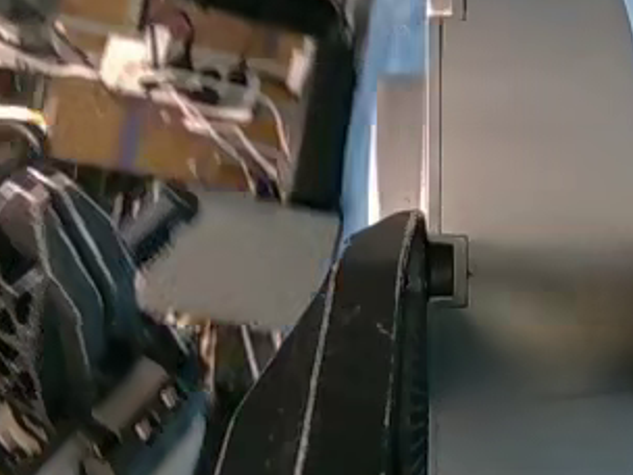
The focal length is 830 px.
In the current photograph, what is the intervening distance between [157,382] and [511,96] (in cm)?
15.1

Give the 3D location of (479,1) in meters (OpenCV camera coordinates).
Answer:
(0.020, -0.029, 0.099)

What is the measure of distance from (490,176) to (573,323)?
0.059 ft

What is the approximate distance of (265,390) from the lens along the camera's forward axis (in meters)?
0.072

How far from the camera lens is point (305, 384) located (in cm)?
7.1

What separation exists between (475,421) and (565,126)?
0.034 m

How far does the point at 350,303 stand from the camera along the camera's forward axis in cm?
7.6

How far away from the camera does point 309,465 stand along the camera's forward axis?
0.212ft

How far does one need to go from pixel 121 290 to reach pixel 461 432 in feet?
0.459

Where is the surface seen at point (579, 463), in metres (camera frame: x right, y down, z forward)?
(0.030, 0.026, 0.093)

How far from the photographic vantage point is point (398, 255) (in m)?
0.081

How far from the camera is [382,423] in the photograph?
6.6 cm

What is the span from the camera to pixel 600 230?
84mm

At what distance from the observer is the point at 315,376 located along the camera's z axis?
0.071 m

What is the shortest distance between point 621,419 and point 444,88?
42 mm

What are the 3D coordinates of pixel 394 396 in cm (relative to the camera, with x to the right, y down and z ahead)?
(0.6, 1.3, 6.8)

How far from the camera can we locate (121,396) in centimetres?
22.0

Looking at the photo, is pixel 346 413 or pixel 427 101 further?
pixel 427 101

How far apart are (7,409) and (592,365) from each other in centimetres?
17.3
